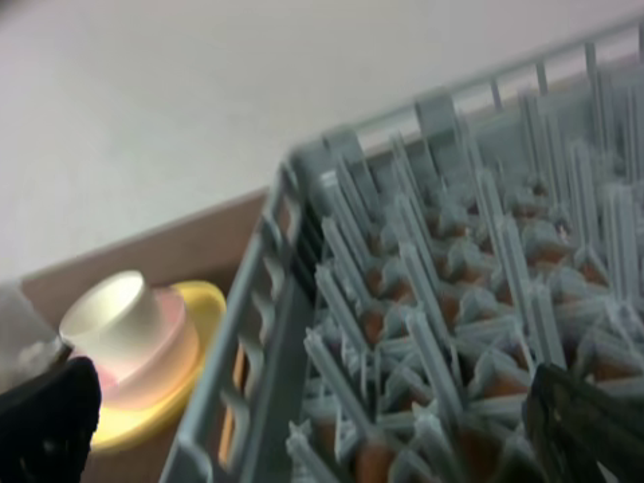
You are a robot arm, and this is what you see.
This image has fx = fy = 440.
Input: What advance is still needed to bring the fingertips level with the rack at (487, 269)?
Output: Around 22 cm to go.
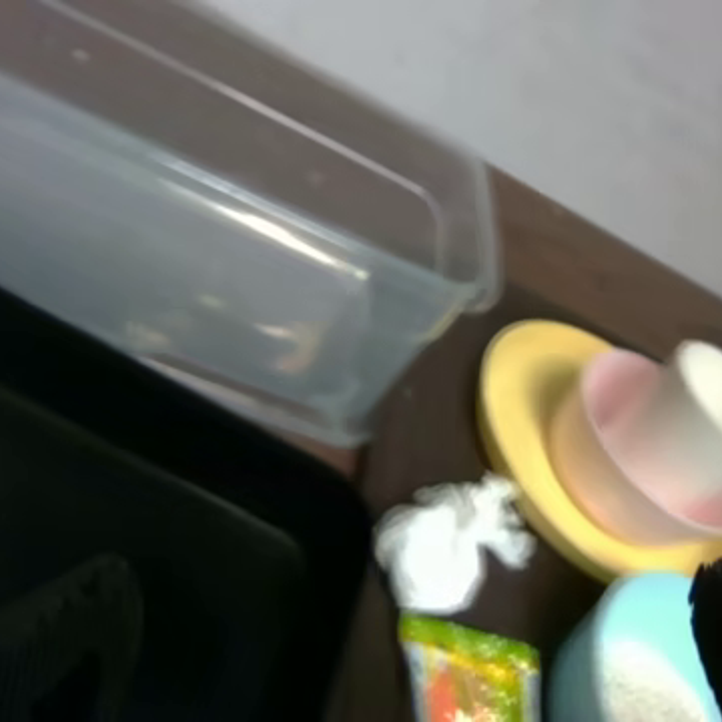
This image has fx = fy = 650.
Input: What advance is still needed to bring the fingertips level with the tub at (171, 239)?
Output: Around 16 cm to go.
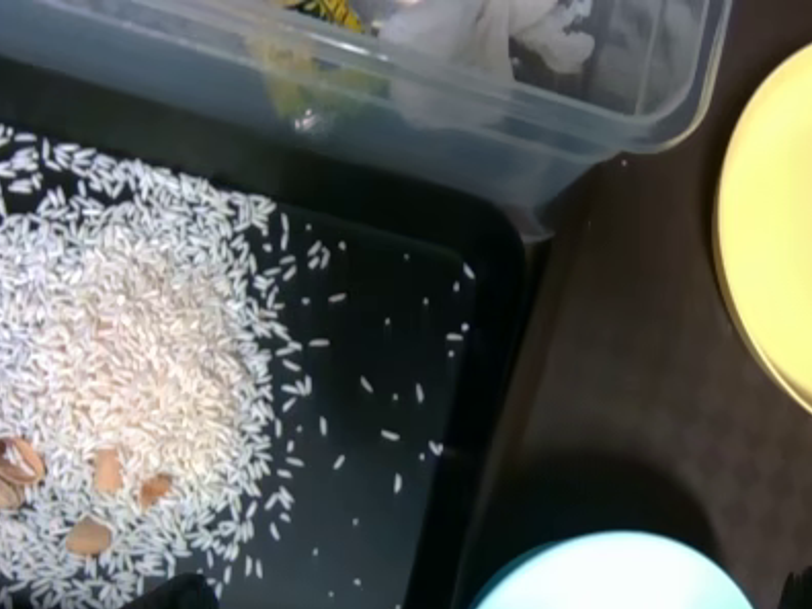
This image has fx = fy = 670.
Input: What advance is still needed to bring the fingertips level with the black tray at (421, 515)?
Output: Around 13 cm to go.
